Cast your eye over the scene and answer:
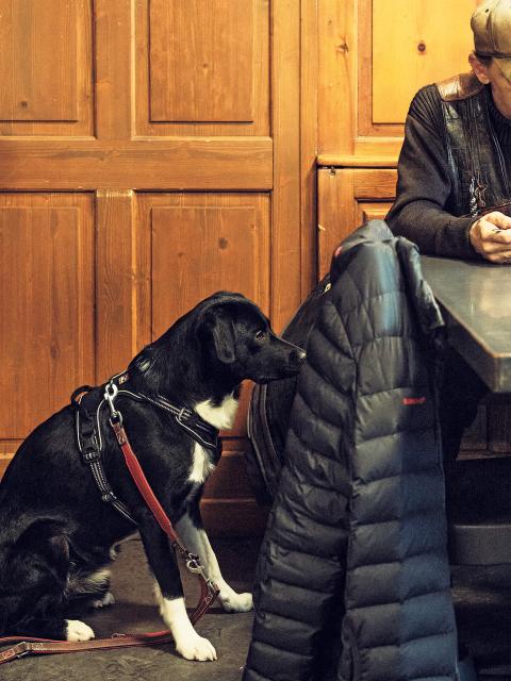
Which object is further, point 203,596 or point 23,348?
point 23,348

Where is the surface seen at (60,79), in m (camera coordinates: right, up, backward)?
(-0.61, 0.81, -3.24)

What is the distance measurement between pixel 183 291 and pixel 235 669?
1270 millimetres

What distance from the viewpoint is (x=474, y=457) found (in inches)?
132

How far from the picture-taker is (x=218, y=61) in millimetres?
3242

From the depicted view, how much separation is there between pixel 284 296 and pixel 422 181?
0.68m

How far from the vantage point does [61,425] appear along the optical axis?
8.84ft

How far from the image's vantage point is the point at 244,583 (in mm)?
3035

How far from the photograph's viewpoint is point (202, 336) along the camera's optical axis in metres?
2.59

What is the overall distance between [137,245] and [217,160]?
37 cm

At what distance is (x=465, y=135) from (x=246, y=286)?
2.88ft

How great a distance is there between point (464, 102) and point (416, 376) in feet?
4.21

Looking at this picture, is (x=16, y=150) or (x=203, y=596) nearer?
(x=203, y=596)

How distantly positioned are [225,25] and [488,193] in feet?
3.35

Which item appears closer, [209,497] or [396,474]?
[396,474]

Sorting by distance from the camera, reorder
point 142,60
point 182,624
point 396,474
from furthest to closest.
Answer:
point 142,60, point 182,624, point 396,474

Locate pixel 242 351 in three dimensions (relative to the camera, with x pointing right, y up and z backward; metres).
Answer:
(-0.03, -0.03, -2.60)

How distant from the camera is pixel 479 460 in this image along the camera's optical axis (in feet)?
7.81

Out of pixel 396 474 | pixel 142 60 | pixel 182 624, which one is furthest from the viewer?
pixel 142 60

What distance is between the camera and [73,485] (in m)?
2.62

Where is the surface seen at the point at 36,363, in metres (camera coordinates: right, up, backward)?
(-0.70, -0.07, -3.33)

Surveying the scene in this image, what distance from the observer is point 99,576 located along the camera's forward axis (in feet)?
8.91

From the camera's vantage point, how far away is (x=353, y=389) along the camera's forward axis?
1.78 meters
